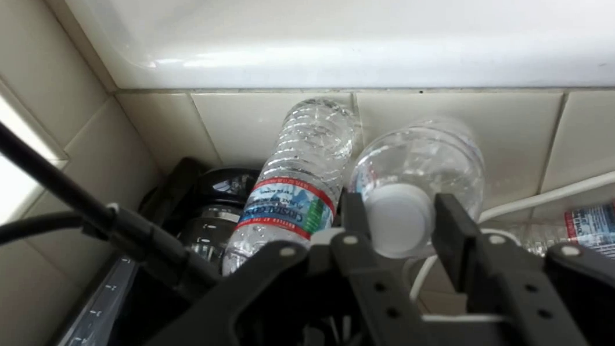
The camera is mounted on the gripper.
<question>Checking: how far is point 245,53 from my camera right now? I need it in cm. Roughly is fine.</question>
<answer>About 35 cm</answer>
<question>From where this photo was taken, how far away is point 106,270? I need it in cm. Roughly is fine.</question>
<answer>About 35 cm</answer>
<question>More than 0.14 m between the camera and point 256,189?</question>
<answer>Yes</answer>
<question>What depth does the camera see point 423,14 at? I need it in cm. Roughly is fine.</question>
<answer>About 31 cm</answer>
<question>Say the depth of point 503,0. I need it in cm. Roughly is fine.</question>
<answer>About 29 cm</answer>
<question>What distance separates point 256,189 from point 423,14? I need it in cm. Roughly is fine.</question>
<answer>About 18 cm</answer>
